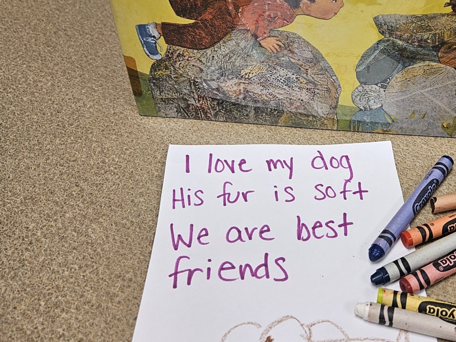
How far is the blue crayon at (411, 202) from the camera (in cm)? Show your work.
Edge pixels: (450, 157), (370, 260)
Real size: about 9.9 cm
Size in pixels = sqrt((450 - 370)^2 + (260 - 157)^2) = 130 px
Focal length: about 600 px
Depth = focal length * real size / size in pixels = 600 * 9.9 / 130 = 45.7 cm
